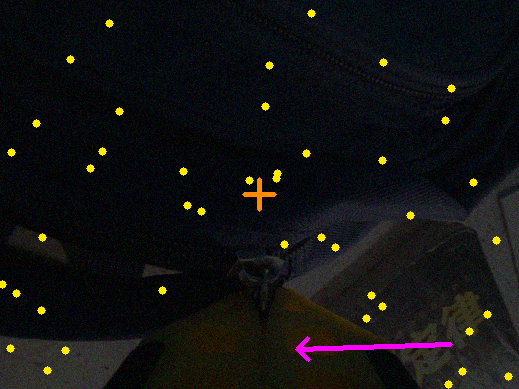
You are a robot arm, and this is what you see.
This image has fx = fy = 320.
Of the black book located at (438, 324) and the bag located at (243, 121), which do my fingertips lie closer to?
The bag.
